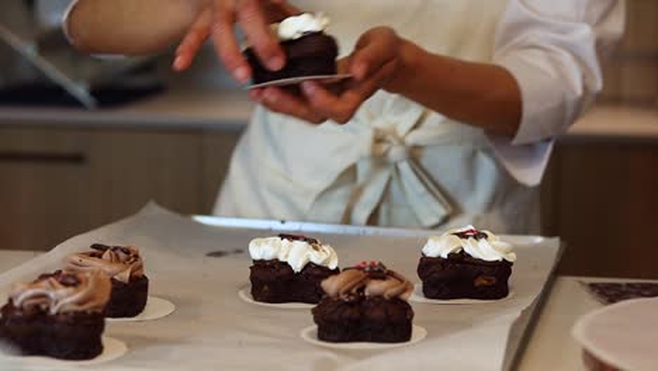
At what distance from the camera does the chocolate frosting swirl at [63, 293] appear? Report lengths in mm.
1341mm
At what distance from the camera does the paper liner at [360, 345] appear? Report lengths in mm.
1400mm
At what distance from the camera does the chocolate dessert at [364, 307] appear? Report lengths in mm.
1407mm
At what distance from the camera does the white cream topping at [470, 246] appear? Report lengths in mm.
1562mm
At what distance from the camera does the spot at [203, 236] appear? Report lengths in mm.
1770mm
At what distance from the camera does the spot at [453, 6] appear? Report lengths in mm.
1847mm
